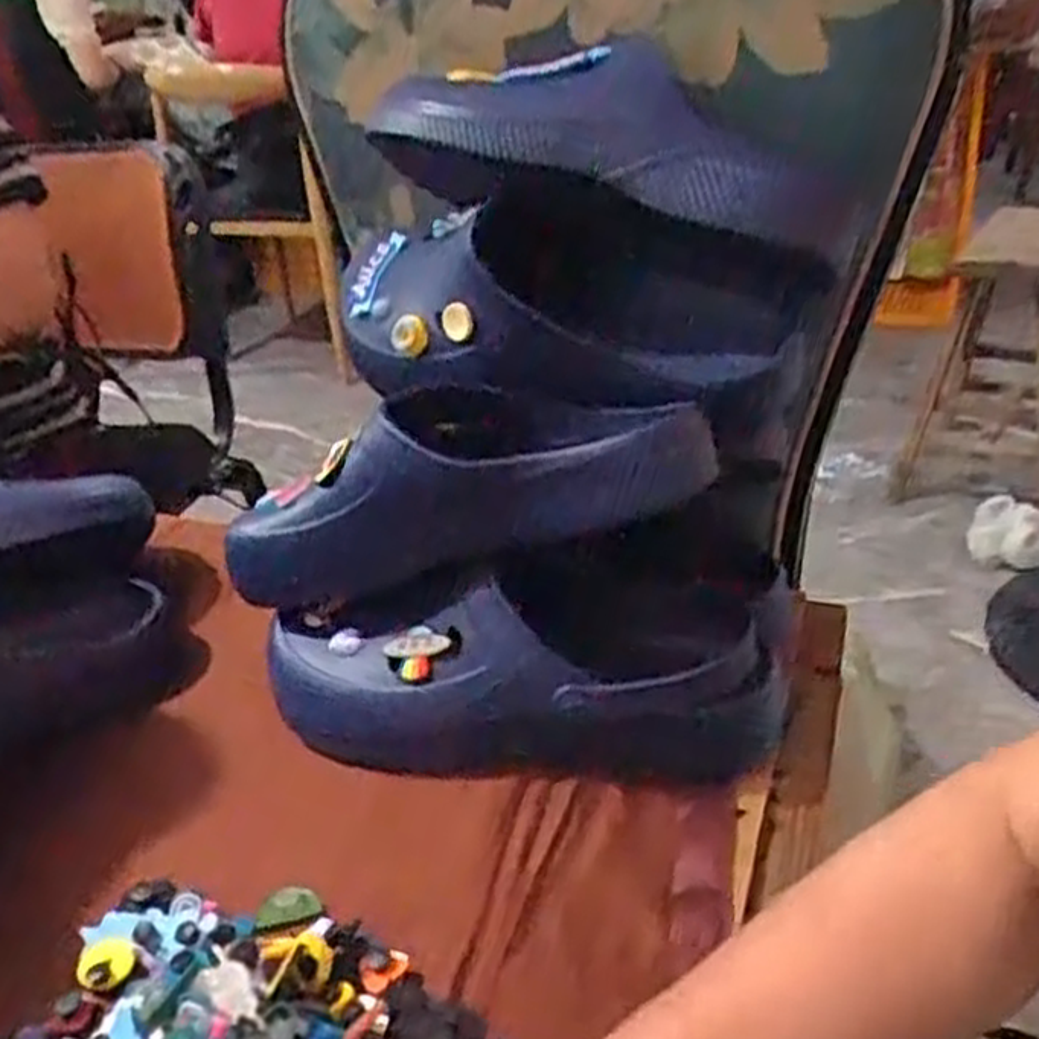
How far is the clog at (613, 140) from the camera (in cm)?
62.7
